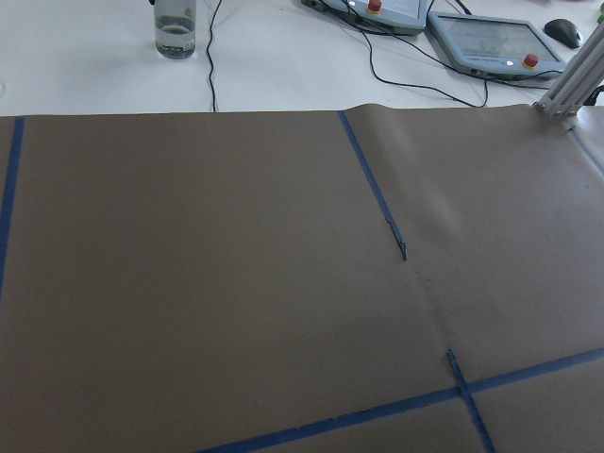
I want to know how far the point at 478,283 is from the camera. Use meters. 0.492 m
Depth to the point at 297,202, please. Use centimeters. 50.6 cm
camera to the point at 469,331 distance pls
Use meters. 0.453 m
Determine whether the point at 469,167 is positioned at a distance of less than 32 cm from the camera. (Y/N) N
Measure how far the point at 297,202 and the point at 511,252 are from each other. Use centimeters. 26.7 cm
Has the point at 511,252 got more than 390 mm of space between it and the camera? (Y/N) Y
